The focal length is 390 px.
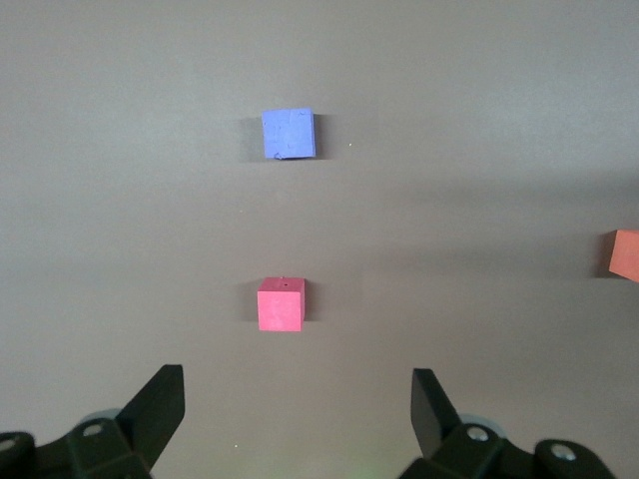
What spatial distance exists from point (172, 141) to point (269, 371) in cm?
38.2

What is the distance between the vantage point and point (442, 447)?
101 millimetres

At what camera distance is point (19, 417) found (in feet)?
2.172

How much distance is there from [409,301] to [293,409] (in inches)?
10.41

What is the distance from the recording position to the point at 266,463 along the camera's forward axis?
0.663 metres

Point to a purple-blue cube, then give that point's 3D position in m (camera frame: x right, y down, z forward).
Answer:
(290, 134), at (-0.040, -0.136, 0.480)

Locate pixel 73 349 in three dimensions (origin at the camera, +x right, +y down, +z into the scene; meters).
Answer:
(-0.409, 0.174, 0.629)

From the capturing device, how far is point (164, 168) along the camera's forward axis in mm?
555

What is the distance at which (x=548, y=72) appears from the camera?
0.506 m

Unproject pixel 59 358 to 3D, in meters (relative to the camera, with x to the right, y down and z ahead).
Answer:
(-0.435, 0.190, 0.634)

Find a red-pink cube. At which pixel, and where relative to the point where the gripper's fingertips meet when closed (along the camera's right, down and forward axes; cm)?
(282, 303), offset (-4.5, 2.0, 36.8)

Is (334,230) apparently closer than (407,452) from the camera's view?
Yes

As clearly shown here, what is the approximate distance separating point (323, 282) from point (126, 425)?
1.559 ft

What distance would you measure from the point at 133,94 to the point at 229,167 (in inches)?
6.46

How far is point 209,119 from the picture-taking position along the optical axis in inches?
21.17

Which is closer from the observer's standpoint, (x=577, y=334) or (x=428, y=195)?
(x=428, y=195)

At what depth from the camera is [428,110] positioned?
1.716 feet

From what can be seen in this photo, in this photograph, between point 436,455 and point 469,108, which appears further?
point 469,108

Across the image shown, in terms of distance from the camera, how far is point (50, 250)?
591 mm
